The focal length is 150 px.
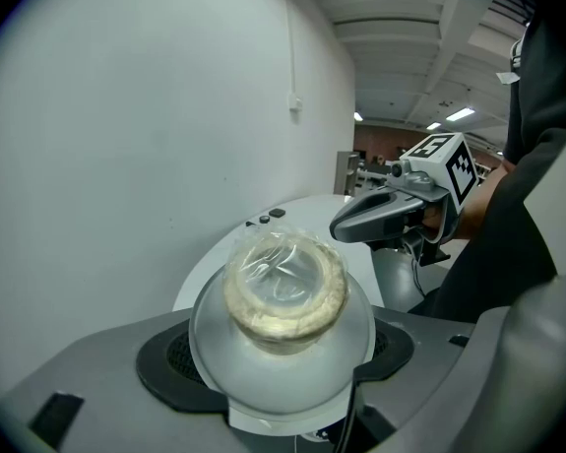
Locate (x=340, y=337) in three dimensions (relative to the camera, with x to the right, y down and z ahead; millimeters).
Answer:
(32, 61, 68)

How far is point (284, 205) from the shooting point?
2.833 ft

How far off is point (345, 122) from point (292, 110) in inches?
50.84

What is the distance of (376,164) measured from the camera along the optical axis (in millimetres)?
3798

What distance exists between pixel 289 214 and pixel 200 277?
1.674ft

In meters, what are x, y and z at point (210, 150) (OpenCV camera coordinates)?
(-0.252, -0.270, 0.456)

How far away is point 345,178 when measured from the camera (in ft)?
5.547

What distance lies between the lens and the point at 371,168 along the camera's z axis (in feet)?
12.598

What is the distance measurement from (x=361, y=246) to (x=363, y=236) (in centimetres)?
42.5

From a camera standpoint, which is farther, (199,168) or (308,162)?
(308,162)

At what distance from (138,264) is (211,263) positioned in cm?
23.9

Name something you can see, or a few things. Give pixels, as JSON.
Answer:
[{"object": "container", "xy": [284, 291]}]

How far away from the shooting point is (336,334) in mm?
69

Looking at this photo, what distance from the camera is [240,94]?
1.533 feet

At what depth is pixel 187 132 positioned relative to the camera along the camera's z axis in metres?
0.372

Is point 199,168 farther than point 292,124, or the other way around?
point 292,124

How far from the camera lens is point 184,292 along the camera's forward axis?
33.5cm
